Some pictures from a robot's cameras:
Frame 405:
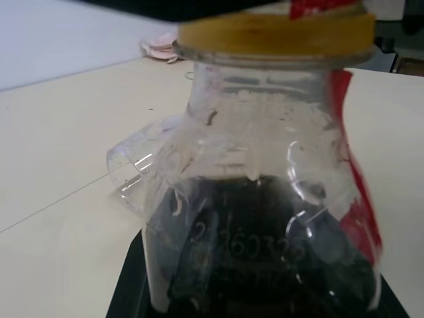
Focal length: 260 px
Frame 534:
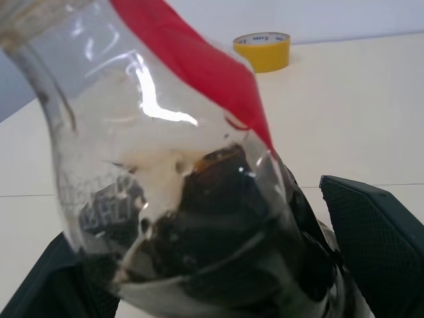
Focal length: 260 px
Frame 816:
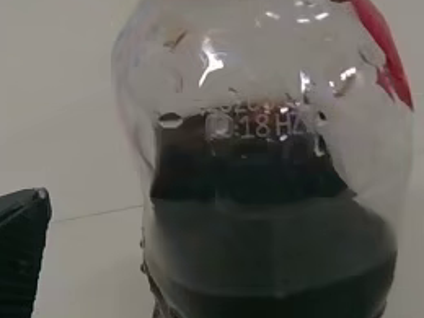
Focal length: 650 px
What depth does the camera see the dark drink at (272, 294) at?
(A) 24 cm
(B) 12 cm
(B)
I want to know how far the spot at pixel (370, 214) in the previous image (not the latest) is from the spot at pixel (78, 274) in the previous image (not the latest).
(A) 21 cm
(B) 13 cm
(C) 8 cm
(C)
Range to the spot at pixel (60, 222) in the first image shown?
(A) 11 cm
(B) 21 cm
(B)
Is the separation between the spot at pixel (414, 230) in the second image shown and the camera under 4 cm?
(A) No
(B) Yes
(A)
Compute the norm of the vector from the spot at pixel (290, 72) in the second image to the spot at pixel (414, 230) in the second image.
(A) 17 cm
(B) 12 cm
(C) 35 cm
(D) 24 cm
(C)
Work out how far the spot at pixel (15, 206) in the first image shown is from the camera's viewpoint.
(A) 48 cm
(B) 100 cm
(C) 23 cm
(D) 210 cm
(C)
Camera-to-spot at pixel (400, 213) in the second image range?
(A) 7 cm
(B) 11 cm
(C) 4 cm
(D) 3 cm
(A)
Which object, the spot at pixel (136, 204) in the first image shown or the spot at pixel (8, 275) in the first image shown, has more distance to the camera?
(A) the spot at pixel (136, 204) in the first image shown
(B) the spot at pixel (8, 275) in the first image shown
(A)
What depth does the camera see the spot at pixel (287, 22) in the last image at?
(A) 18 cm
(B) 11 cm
(B)
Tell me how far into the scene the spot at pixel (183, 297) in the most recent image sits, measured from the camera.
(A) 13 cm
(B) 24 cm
(A)
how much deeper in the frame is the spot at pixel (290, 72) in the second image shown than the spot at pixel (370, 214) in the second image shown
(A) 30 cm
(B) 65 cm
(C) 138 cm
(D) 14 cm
(A)
